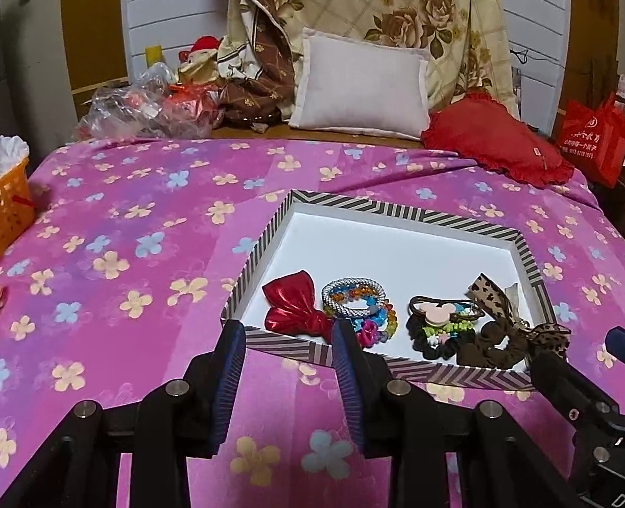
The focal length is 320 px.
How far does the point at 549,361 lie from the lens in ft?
0.344

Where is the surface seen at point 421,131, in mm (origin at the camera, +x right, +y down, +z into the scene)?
(307, -337, 792)

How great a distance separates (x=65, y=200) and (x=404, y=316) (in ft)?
1.965

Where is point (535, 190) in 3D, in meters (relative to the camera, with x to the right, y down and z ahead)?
(0.499, -0.137, 0.558)

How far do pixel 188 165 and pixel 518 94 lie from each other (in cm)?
118.1

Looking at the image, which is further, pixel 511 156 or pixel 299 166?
pixel 511 156

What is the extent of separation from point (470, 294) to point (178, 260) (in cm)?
34.2

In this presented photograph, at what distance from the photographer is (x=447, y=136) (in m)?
0.716

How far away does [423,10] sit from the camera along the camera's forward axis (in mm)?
722

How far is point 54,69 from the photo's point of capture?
2.867 feet

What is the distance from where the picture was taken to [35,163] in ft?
3.794

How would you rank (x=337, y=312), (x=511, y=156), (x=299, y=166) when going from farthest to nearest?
(x=511, y=156) > (x=299, y=166) > (x=337, y=312)

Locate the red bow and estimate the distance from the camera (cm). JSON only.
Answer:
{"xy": [291, 309], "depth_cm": 27.6}

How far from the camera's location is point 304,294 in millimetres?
288

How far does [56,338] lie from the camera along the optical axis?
24.5cm

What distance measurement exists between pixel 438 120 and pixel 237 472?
0.891 metres

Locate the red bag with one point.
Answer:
(593, 143)

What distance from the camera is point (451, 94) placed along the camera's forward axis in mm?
856

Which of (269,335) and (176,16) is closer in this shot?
(269,335)
